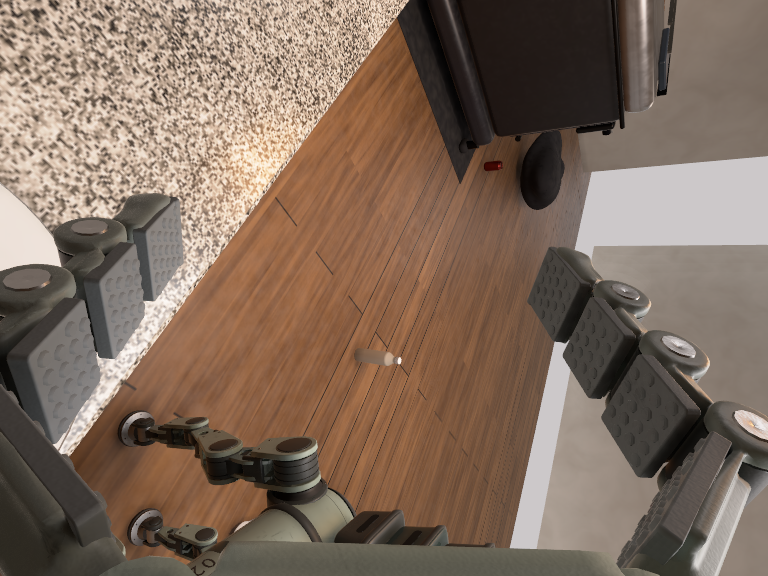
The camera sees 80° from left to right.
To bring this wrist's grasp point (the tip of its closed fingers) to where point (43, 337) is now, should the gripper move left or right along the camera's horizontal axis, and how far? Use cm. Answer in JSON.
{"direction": "left", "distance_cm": 5.4}

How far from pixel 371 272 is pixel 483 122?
3.965ft

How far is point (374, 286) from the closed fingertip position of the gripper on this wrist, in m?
1.988

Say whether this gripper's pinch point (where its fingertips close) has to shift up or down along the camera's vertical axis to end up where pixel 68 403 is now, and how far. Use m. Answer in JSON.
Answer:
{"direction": "down", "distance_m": 0.034}

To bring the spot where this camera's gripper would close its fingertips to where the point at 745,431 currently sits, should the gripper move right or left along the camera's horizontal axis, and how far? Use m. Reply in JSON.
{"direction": "right", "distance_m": 0.074}

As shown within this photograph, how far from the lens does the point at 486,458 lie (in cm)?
350.1

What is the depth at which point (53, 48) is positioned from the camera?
0.305m

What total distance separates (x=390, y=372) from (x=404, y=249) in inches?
24.72

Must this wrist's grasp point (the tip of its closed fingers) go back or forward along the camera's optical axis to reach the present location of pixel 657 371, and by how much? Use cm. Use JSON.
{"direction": "back", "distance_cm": 4.8}

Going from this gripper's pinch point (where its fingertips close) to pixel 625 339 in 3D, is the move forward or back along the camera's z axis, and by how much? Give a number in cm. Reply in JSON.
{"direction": "back", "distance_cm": 3.7}

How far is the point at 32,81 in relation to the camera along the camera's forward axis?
0.973ft

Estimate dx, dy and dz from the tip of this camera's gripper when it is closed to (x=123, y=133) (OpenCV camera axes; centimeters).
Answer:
(-19.2, -10.5, 19.6)

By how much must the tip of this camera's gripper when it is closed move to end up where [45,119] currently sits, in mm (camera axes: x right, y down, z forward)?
(-220, -100, 154)

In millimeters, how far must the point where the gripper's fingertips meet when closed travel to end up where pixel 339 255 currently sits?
1775

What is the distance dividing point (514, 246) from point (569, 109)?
61.69 inches

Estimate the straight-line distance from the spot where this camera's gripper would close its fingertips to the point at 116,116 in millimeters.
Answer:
297

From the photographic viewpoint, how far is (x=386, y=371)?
225.5cm

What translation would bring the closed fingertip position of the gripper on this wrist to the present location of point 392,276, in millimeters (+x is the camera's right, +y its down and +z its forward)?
(47, -46, 2115)

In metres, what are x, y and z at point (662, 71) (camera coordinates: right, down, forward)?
(1.417, -1.101, 2.326)

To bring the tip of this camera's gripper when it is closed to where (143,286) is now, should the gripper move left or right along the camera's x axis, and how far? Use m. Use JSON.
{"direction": "left", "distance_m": 0.060}
